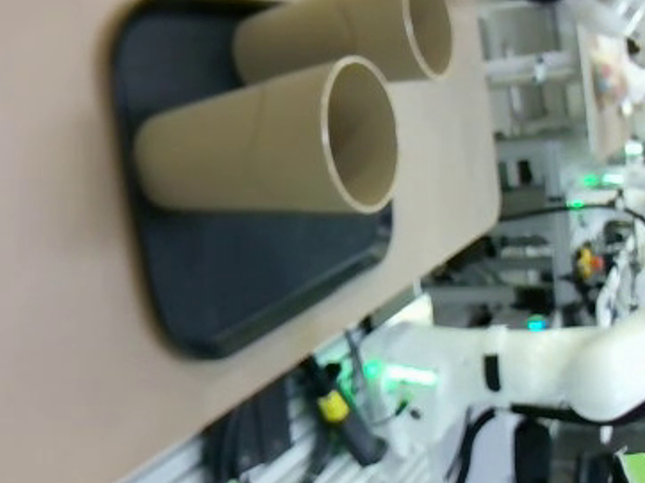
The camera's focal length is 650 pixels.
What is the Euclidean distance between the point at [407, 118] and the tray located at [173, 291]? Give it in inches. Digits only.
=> 16.3
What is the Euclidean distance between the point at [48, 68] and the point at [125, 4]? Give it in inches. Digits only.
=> 3.2
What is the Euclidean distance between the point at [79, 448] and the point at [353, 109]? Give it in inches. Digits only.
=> 10.6
